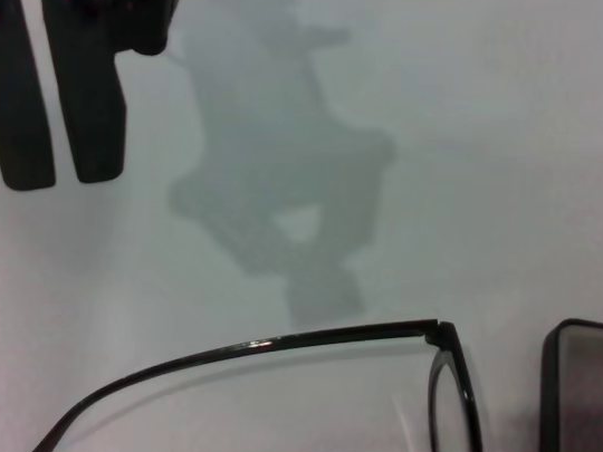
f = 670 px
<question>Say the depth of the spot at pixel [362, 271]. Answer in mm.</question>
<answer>268 mm</answer>
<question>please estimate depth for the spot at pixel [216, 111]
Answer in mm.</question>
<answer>296 mm</answer>
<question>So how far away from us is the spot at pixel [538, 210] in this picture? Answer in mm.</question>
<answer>283 mm</answer>
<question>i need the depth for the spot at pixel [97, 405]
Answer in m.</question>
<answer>0.247 m</answer>
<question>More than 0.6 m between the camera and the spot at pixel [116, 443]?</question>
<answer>No</answer>
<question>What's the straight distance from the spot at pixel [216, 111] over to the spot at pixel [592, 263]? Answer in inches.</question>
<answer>6.7 in</answer>
